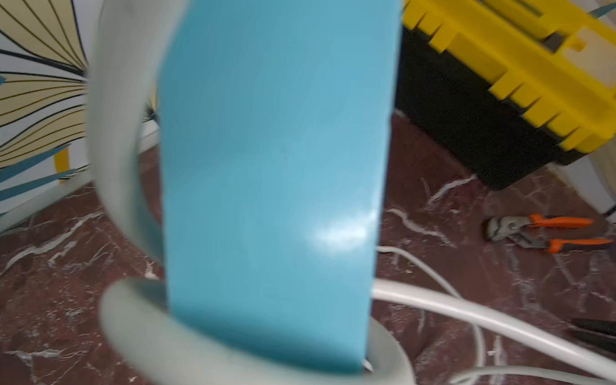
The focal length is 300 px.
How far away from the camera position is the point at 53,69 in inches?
11.66

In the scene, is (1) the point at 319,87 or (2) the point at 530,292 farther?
(2) the point at 530,292

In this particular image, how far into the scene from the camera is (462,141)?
1.815 feet

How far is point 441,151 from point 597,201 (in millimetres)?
317

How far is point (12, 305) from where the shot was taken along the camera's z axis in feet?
0.948

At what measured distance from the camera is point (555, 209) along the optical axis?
0.589 m

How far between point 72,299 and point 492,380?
534mm

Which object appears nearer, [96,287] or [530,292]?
[96,287]

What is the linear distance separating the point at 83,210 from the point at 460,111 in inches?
22.30

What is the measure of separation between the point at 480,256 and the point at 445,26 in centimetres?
31.2

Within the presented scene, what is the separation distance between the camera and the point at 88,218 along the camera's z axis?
1.170ft

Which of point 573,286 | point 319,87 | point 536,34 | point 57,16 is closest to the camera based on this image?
point 319,87

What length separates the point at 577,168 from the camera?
64.5 cm

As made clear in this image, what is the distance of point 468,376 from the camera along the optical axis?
0.403 metres

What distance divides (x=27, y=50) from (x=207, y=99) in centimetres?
36.1

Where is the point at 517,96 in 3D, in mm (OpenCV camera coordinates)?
(267, -114, 454)

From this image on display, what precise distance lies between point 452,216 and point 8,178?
0.625m

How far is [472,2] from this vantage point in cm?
45.1

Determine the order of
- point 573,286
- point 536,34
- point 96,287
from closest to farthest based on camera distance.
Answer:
point 96,287
point 536,34
point 573,286

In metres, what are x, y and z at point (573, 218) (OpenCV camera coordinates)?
(0.423, 0.044, 0.563)

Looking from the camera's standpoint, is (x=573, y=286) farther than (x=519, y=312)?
Yes

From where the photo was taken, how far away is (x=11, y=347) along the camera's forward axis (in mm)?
272

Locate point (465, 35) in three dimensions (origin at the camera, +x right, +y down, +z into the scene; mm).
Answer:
(203, -192, 459)
